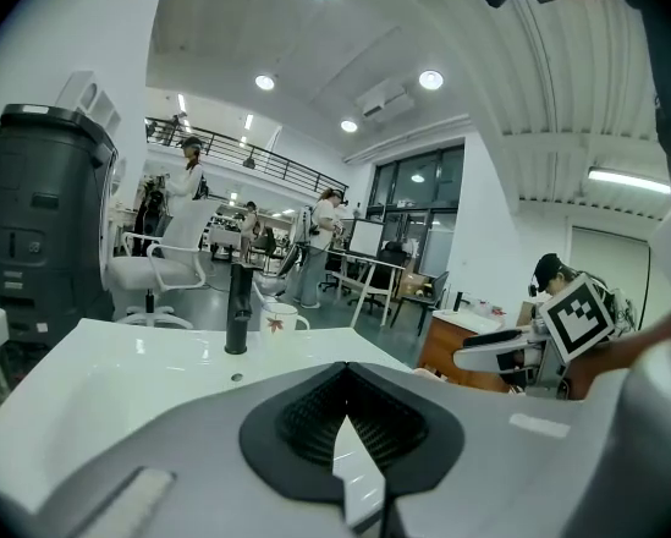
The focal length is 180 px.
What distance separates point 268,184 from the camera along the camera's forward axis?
4947mm

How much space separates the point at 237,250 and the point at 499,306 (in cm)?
542.6

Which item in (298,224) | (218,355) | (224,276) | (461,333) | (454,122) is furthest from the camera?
(454,122)

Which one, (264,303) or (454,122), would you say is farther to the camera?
(454,122)

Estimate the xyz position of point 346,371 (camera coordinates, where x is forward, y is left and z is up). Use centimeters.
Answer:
(9.4, -0.6, -5.7)

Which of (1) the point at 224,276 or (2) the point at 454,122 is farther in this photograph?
(2) the point at 454,122

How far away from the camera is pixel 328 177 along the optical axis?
6061 millimetres

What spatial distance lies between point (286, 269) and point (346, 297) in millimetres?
1366

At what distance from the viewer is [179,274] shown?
2.700 ft

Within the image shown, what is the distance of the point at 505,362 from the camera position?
5.61 inches

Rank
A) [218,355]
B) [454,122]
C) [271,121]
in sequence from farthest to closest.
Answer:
[271,121] > [454,122] > [218,355]

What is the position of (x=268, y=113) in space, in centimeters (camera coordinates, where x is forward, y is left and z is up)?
(439.7, 200.0, 460.6)

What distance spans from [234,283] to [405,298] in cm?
195.9

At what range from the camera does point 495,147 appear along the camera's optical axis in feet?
4.749

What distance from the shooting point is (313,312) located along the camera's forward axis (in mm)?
2029

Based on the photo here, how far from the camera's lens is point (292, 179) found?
548.0 centimetres

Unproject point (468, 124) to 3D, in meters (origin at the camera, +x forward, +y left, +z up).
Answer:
(3.178, -3.139, 3.538)

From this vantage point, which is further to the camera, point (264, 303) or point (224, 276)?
point (224, 276)

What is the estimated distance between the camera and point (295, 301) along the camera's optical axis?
2.220 m

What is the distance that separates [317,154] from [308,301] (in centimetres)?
563.6

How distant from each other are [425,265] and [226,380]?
15.767 feet

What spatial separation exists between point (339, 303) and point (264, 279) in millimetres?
1387

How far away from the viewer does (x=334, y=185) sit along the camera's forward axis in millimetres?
6289
